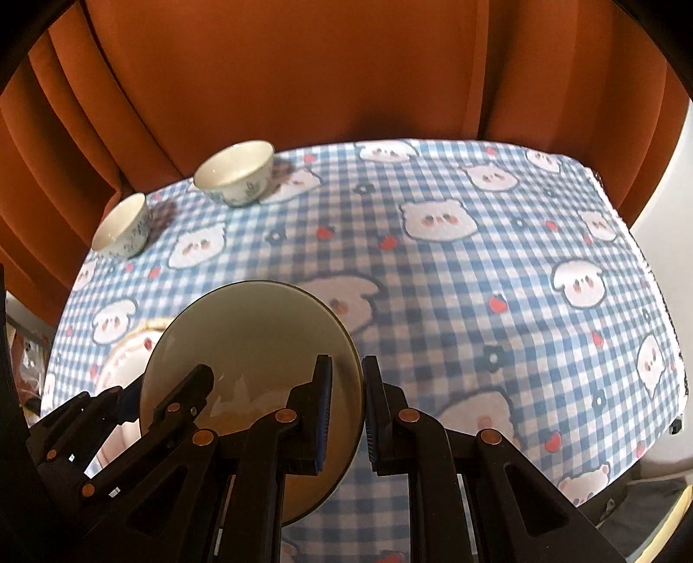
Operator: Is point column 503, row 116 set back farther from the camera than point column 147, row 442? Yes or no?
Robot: yes
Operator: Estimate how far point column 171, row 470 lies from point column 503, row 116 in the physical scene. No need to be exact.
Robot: Point column 171, row 470 lies at a distance from point column 503, row 116 of about 61 centimetres.
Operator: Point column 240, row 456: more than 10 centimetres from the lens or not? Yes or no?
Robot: no
